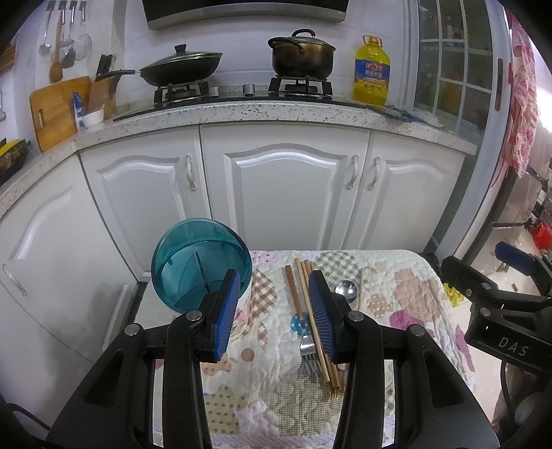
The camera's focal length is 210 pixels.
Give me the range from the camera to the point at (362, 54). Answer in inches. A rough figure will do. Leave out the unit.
26
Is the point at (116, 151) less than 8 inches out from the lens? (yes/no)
no
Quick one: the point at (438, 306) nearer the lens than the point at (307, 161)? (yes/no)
yes
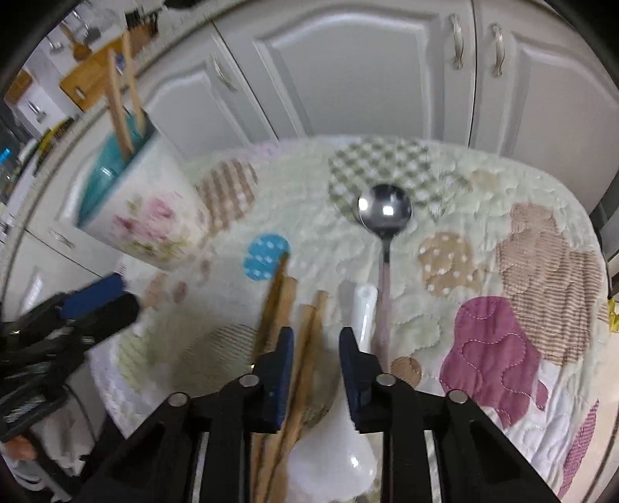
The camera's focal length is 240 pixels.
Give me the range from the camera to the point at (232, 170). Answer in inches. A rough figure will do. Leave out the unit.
10
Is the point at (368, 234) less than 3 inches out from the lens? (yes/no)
no
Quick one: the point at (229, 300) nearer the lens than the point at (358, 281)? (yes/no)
no
